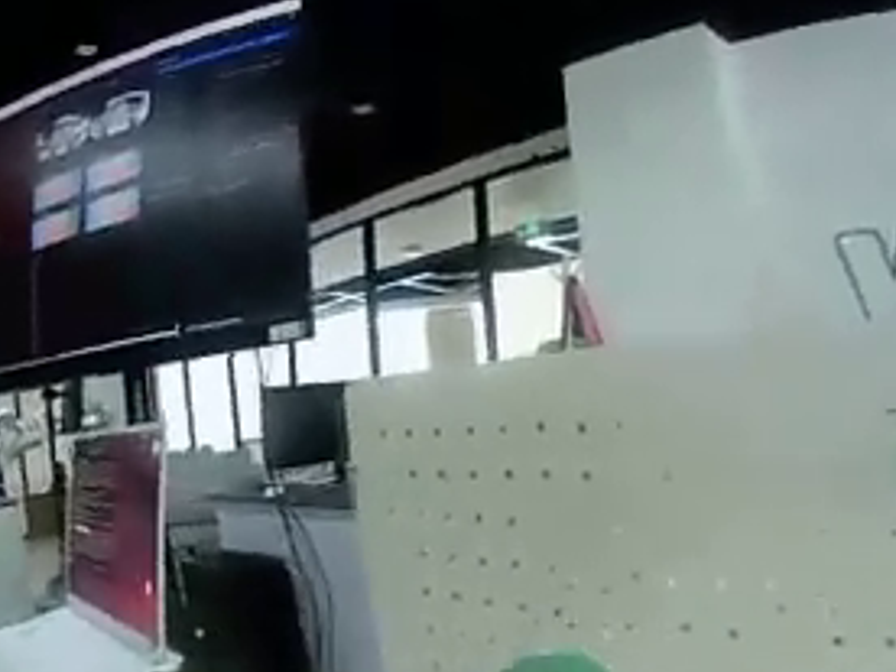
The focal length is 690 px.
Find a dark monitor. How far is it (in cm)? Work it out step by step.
Position in the image: (300, 417)
Edge pixels: (302, 388), (306, 469)
Size in the image = sqrt((306 - 302)**2 + (469 - 388)**2) = 81 px
True size ~ 35.7 cm
Depth = focal length * true size / size in the image = 690 * 35.7 / 81 = 304.1 cm
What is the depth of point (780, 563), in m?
0.297
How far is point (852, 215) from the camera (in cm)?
251.1
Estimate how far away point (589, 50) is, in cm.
292.8
